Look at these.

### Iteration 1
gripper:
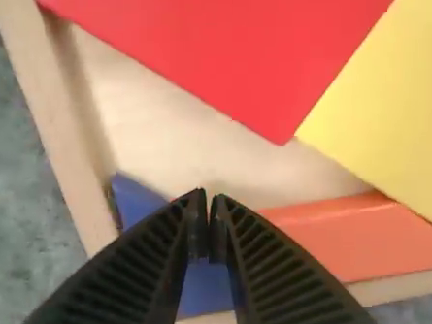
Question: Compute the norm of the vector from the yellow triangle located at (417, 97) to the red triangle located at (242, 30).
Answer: 4.9 cm.

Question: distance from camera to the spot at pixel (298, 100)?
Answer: 11.0 cm.

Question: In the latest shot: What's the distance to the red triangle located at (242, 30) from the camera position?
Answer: 10.3 cm.


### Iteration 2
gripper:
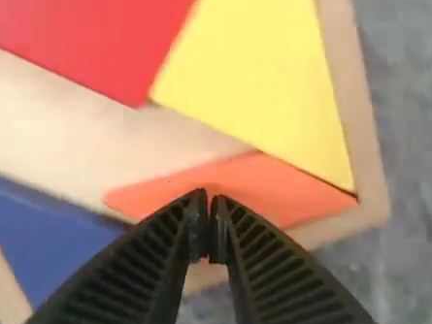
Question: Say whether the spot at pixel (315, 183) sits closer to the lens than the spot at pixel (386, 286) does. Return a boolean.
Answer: True


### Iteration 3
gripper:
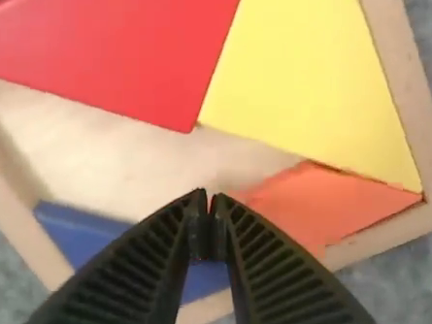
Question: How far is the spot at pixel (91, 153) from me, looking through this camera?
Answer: 13.1 cm.

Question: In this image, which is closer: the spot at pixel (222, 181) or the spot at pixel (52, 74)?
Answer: The spot at pixel (52, 74).


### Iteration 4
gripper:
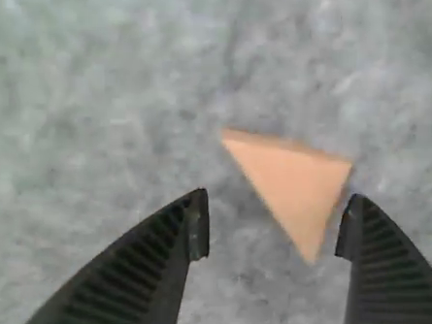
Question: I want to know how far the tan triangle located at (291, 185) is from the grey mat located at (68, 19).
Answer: 7.2 cm.

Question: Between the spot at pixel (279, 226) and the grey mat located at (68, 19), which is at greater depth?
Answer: The spot at pixel (279, 226).

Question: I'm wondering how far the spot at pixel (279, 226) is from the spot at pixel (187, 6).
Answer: 7.2 cm.

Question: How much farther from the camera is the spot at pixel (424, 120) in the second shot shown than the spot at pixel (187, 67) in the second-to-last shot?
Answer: 3.2 cm.

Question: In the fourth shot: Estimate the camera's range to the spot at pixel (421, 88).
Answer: 11.4 cm.

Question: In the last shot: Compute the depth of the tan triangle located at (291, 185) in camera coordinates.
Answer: 12.4 cm.

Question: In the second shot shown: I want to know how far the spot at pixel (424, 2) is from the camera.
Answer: 13.1 cm.

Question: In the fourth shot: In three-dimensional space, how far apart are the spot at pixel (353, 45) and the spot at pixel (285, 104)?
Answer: 2.2 cm.

